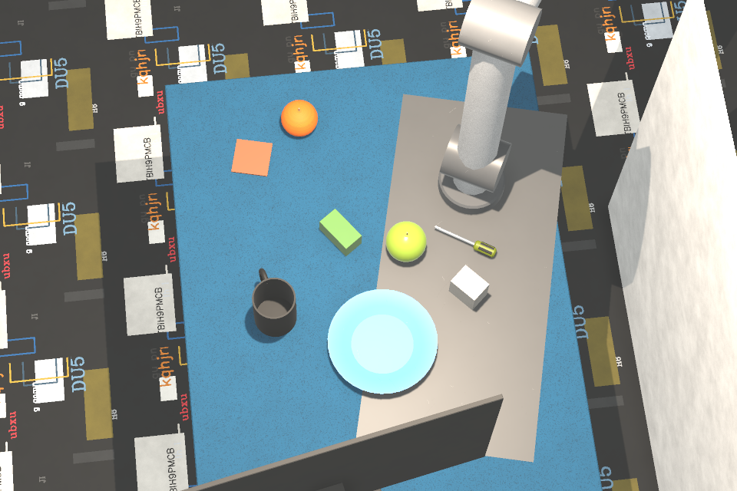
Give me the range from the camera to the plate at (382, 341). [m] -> 3.15
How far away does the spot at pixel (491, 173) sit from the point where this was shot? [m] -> 3.12
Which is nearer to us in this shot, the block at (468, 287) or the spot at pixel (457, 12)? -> block at (468, 287)
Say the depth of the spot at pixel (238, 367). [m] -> 3.13
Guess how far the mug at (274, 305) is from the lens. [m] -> 3.18
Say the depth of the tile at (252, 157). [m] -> 3.29
